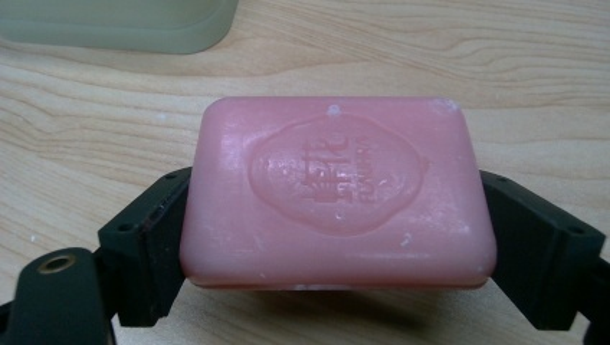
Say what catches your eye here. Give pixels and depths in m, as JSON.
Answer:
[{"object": "pink soap bar", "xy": [335, 190], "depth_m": 0.072}]

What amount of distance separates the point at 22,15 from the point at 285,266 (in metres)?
0.16

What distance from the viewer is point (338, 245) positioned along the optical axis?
0.07 m

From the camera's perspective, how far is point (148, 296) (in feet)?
0.21

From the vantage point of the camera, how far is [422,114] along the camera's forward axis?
8.1 cm

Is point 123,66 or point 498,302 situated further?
point 123,66

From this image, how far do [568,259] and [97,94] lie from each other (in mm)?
171

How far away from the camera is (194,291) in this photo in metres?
0.10

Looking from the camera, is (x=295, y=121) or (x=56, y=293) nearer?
(x=56, y=293)

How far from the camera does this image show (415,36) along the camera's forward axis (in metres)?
0.15

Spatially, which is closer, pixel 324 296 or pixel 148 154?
pixel 324 296

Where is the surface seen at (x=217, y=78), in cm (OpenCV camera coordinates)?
(-3.8, -4.2, 13.9)

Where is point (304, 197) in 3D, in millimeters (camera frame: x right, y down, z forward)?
(0, 6, 72)

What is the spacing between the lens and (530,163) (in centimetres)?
11.7

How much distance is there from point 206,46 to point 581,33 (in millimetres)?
174

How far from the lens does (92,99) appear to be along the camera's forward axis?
0.447 feet

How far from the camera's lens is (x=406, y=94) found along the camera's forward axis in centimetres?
13.2

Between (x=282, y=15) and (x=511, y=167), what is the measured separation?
123mm
